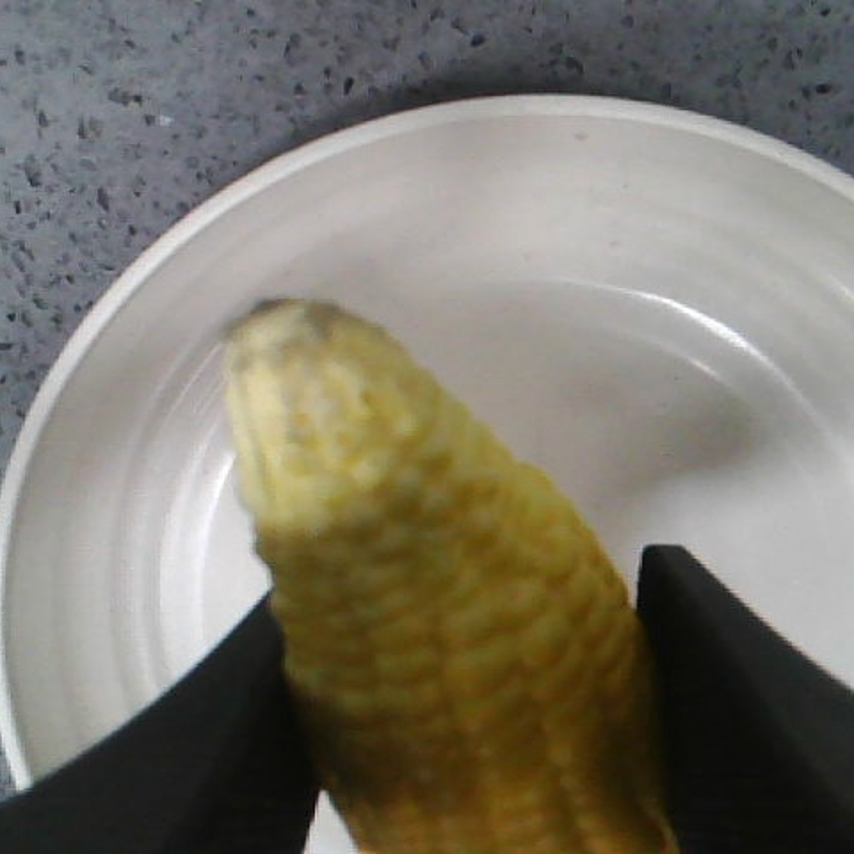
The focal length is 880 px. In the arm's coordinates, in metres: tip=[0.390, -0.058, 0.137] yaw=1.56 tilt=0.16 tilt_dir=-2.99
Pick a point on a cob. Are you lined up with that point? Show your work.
Cob: at (470, 662)
Where the gripper would land: (484, 608)
Gap right in the image ≈ -0.001 m
Gap up in the image ≈ 0.010 m (as if seen from straight overhead; perspective puts the point's pixel below the landing spot)
Image right, in the arm's axes = (cos(yaw), sin(yaw)) = (cos(1.56), sin(1.56)) = (0.011, 1.000)
Image up, in the arm's axes = (-sin(yaw), cos(yaw)) = (-1.000, 0.011)
Move = gap right × image right + gap up × image up = -0.001 × (0.011, 1.000) + 0.010 × (-1.000, 0.011) = (-0.010, -0.001) m
Goal = tip + move = (0.390, -0.058) + (-0.010, -0.001) = (0.380, -0.059) m
Length of the move = √((-0.010)² + (-0.001)²) = 0.010 m
Lined up (within 0.02 m)? 0.010 < 0.02, so yes
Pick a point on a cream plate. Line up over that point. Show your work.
Cream plate: at (758, 374)
Where the gripper would land: (484, 608)
Gap right in the image ≈ 0.052 m
Gap up in the image ≈ 0.023 m
Image right, in the arm's axes = (cos(yaw), sin(yaw)) = (cos(1.56), sin(1.56)) = (0.011, 1.000)
Image up, in the arm's axes = (-sin(yaw), cos(yaw)) = (-1.000, 0.011)
Move = gap right × image right + gap up × image up = 0.052 × (0.011, 1.000) + 0.023 × (-1.000, 0.011) = (-0.022, 0.052) m
Goal = tip + move = (0.390, -0.058) + (-0.022, 0.052) = (0.368, -0.006) m
Length of the move = √((-0.022)² + 0.052²) = 0.056 m
Lined up already (within 0.02 m)? 0.056 ≥ 0.02, so no
